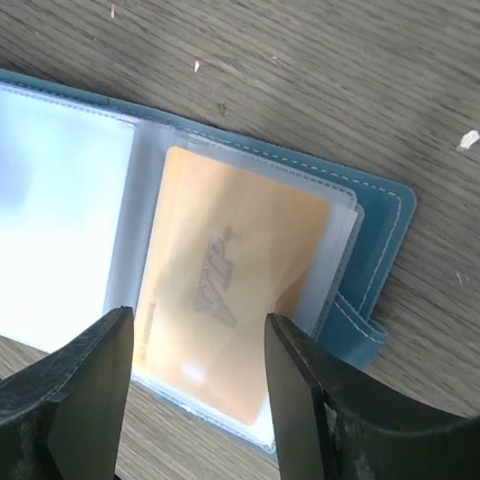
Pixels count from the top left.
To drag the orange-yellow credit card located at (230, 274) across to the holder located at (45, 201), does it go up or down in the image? Up
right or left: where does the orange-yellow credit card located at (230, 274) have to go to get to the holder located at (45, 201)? Left
